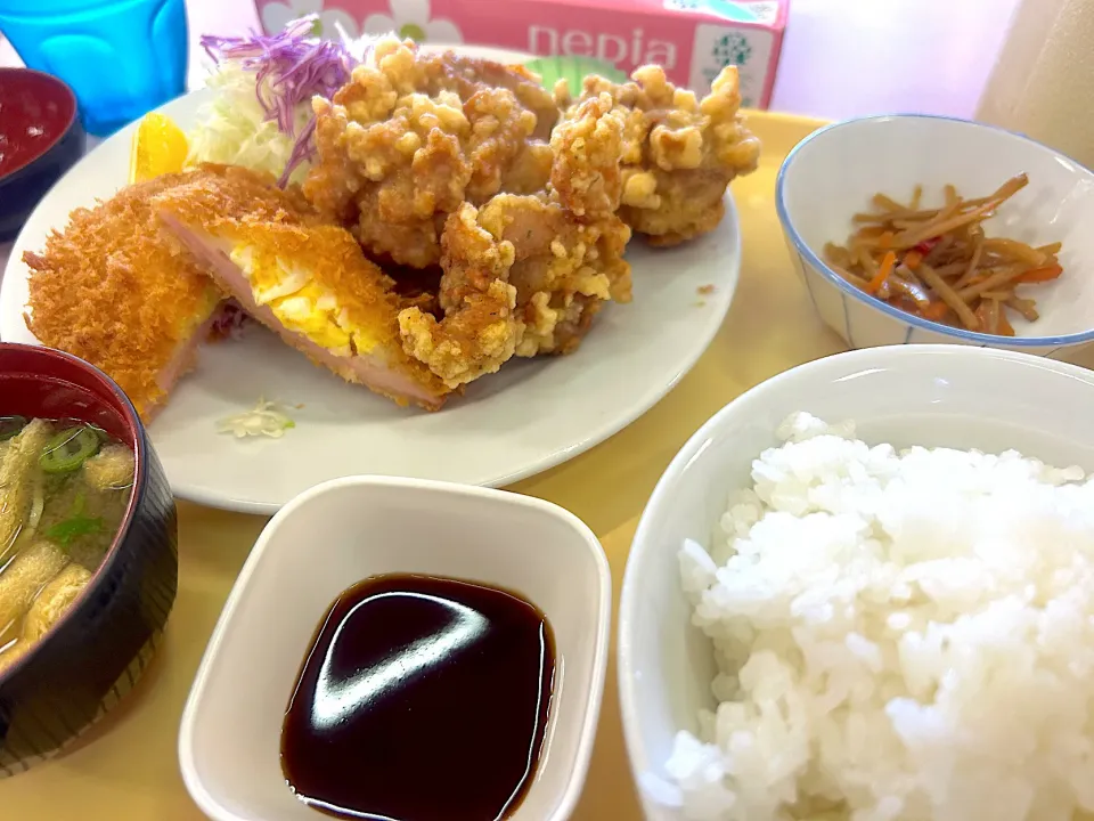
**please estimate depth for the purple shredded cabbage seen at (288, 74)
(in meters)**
0.41m

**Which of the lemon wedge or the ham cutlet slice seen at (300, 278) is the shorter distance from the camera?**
the ham cutlet slice

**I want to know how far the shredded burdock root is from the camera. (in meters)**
0.37m

